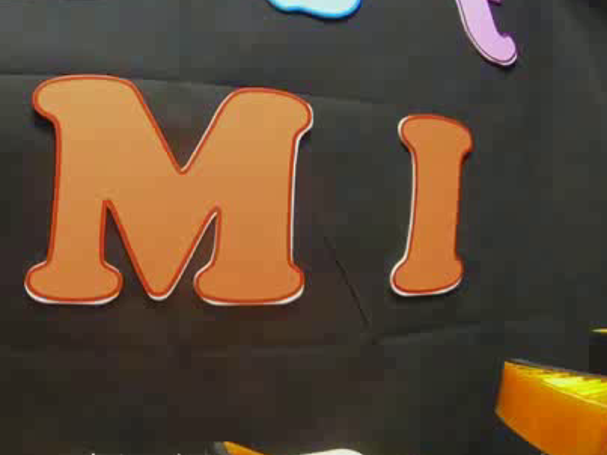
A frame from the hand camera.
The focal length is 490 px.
Estimate depth: the spot at pixel [374, 407]. In cm, please.
73.7

how far is it the spot at pixel [140, 32] to the spot at pixel [374, 407]
In cm, please.
72.2

Looking at this photo, what's the depth of the spot at pixel [457, 20]? In cm, please.
84.9

